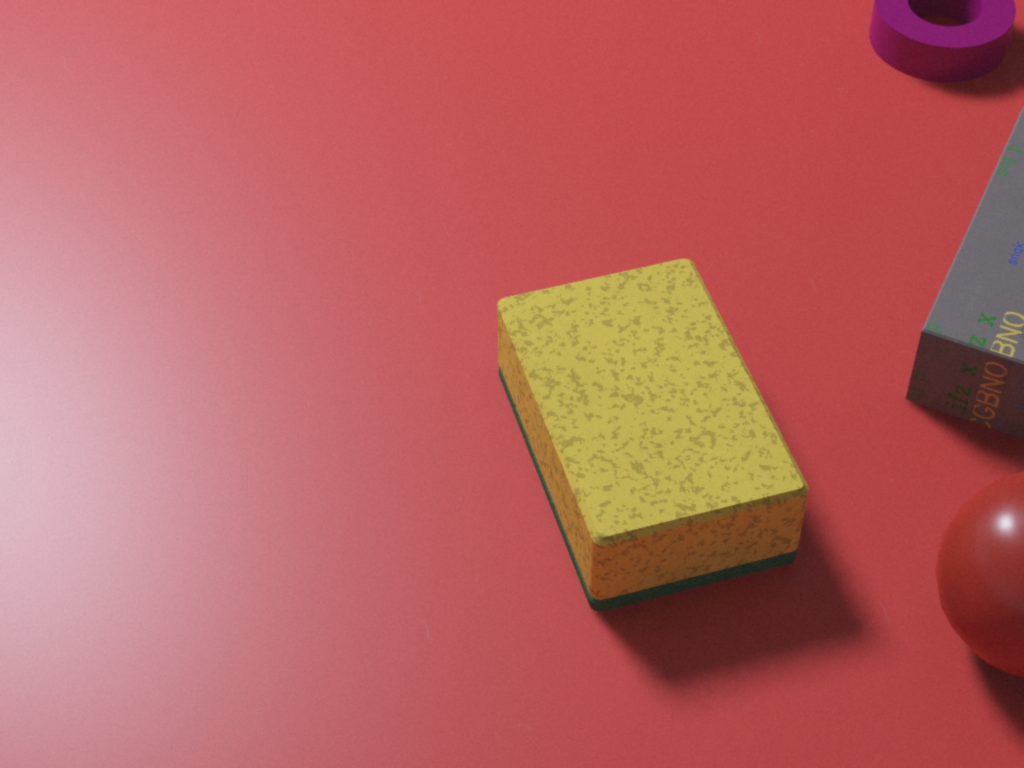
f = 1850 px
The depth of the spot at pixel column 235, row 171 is 29.9 inches.
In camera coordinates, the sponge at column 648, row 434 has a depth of 24.2 inches.
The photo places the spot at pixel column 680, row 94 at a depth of 31.1 inches.
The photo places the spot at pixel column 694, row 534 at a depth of 23.5 inches.
